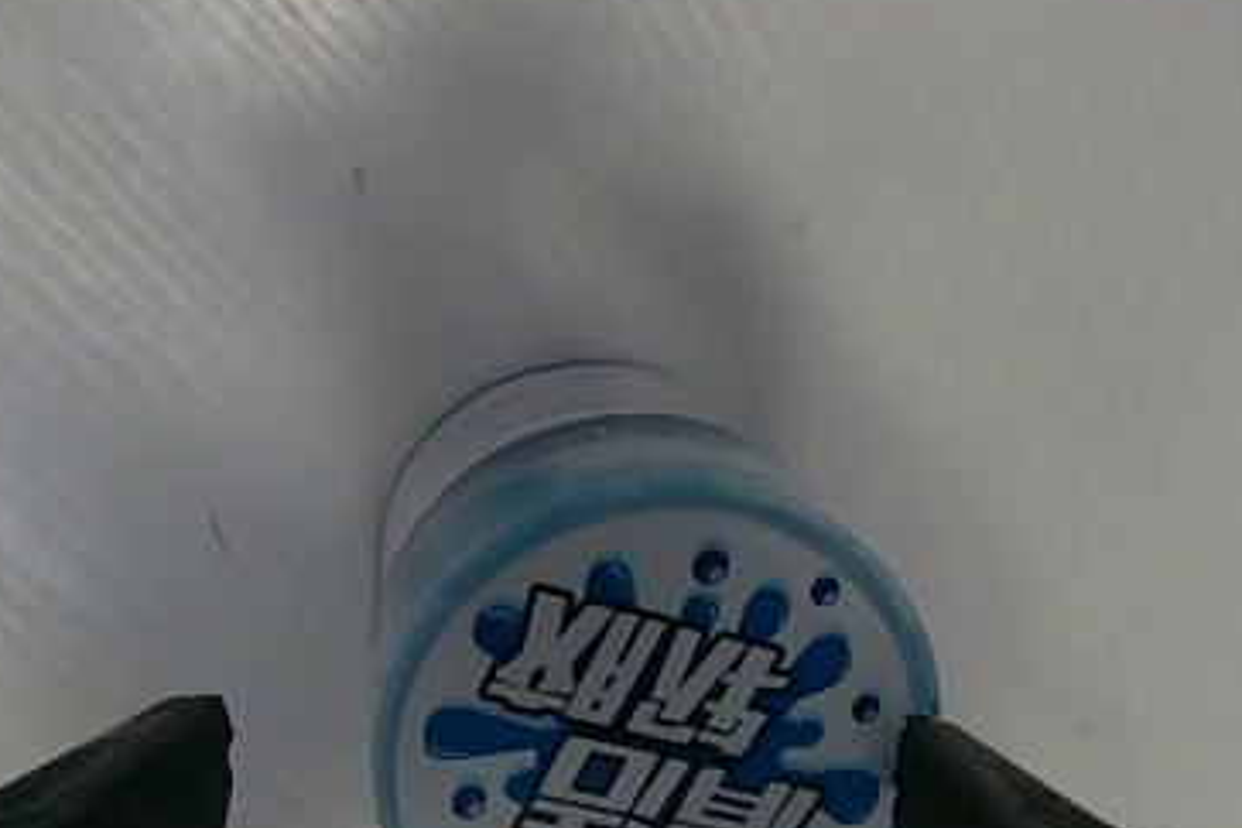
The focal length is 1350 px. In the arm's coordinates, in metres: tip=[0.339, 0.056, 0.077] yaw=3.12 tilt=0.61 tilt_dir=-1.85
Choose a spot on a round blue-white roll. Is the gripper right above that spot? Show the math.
Round blue-white roll: pixel (651, 751)
Where the gripper would land: (551, 740)
Gap right in the picture ≈ 0.010 m
Gap up in the picture ≈ 0.000 m
Picture right, in the arm's axes = (cos(yaw), sin(yaw)) = (cos(3.12), sin(3.12)) = (-1.000, 0.022)
Picture up, in the arm's axes = (-sin(yaw), cos(yaw)) = (-0.022, -1.000)
Move = gap right · picture right + gap up · picture up = 0.010 · (-1.000, 0.022) + 0.000 · (-0.022, -1.000) = (-0.010, 0.000) m
Target = tip + move = (0.339, 0.056) + (-0.010, 0.000) = (0.329, 0.056) m
Length of the move = √((-0.010)² + 0.000²) = 0.010 m
Lined up (within 0.02 m)? 0.010 < 0.02, so yes
